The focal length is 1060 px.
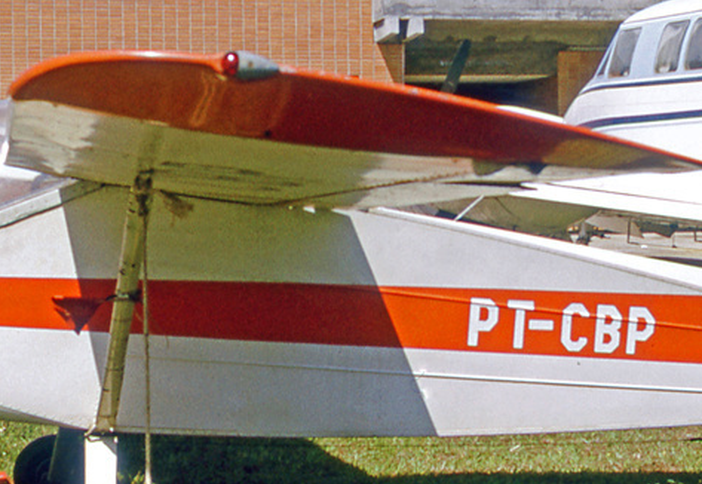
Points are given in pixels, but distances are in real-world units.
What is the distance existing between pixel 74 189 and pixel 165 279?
0.50 m

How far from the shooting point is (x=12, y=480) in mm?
5488

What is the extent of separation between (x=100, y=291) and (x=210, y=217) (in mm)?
519

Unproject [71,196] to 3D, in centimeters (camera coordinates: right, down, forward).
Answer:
(-109, -18, 405)

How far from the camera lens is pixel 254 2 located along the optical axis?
20.4 metres

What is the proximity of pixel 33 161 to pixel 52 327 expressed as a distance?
37.5 inches

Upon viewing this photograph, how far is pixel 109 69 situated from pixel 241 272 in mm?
2154

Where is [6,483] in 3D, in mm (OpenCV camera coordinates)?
(-1747, 1225, 5230)

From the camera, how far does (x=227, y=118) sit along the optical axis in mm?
2348

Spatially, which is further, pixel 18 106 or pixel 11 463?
pixel 11 463

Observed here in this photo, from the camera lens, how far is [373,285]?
14.4 ft

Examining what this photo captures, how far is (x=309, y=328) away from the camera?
4.32 metres

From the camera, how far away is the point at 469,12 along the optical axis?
20268mm

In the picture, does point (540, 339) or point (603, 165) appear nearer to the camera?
point (603, 165)

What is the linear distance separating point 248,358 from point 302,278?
1.28ft

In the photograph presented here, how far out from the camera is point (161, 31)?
1984cm

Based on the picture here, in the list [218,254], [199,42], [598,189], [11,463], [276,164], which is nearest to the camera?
[276,164]

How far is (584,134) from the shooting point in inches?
100

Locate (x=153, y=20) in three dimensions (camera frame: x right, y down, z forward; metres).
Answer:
(-3.73, -4.18, 19.81)

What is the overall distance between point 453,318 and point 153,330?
1.27 metres

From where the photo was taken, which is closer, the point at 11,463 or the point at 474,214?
the point at 11,463

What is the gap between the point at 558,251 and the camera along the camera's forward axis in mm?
4665

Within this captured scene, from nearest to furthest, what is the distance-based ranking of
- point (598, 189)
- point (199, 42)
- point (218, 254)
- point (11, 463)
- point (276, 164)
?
point (276, 164)
point (218, 254)
point (11, 463)
point (598, 189)
point (199, 42)
